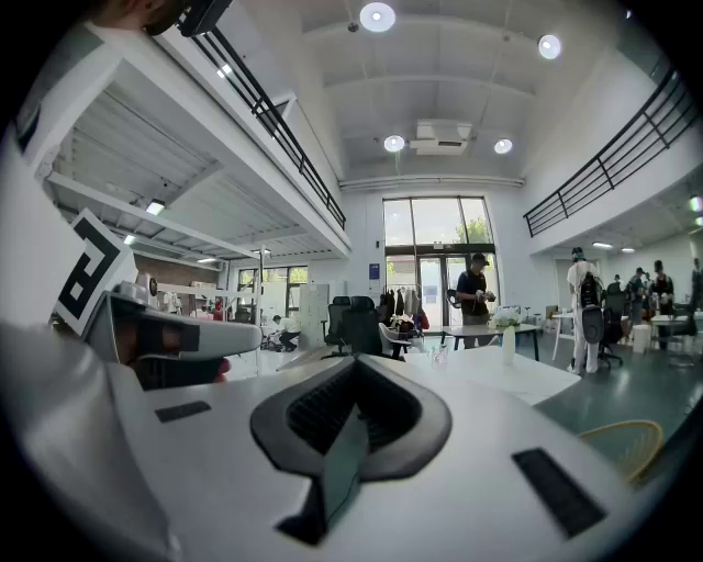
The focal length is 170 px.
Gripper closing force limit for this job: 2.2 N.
Kindly provide the distance between pixel (389, 278) and the white table seen at (495, 373). A rough figure will do.
4.2 metres
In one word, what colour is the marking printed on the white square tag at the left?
Black
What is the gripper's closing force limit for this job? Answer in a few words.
2.2 N
Checking: how far is the white table seen at (495, 373) from my camera right now? A rough figure will do.
0.6 metres
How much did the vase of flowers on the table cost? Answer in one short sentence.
I can't tell its price from the photo.
Which is closer to where the photo was taken from, pixel (298, 208) or pixel (410, 206)?
pixel (298, 208)
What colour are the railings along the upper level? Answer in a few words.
They are black.
